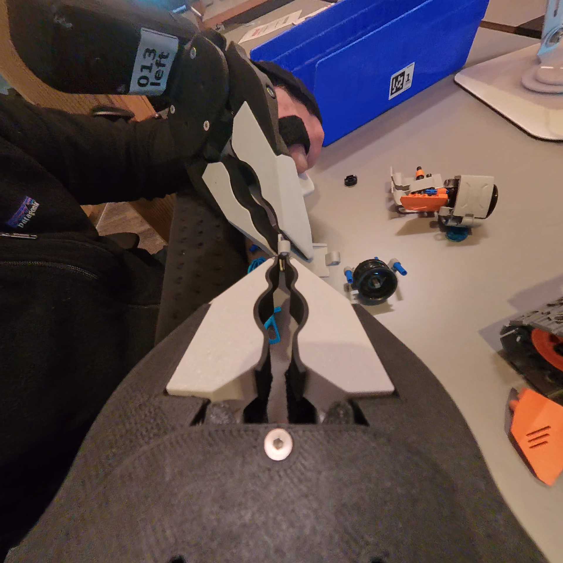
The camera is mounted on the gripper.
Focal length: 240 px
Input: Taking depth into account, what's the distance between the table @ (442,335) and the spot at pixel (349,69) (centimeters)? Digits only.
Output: 32.5
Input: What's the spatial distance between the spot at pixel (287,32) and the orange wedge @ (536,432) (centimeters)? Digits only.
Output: 58.9
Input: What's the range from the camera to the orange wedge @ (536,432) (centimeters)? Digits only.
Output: 12.7
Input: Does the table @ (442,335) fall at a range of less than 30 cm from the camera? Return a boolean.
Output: True
